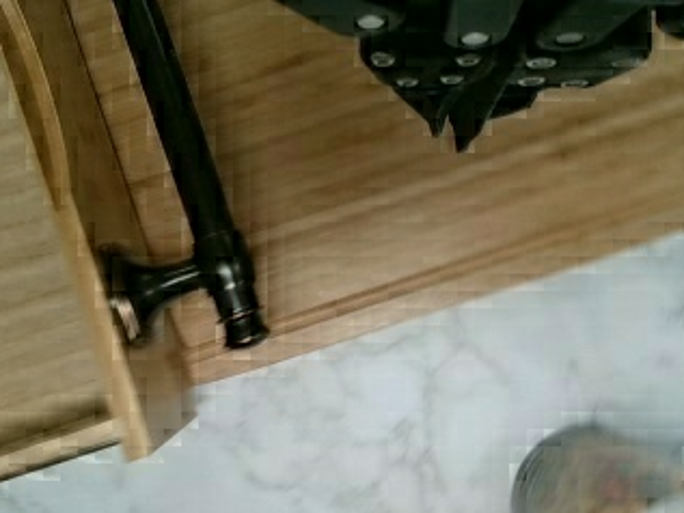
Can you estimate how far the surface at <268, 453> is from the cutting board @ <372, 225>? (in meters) 0.156 meters.
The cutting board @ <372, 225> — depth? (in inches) 16.0 inches.
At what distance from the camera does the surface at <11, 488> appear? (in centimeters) 41.3 centimeters.
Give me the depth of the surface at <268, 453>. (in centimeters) 41.6 centimeters.
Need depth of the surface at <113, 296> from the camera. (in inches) 12.0 inches.
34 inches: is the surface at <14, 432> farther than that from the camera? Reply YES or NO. NO.
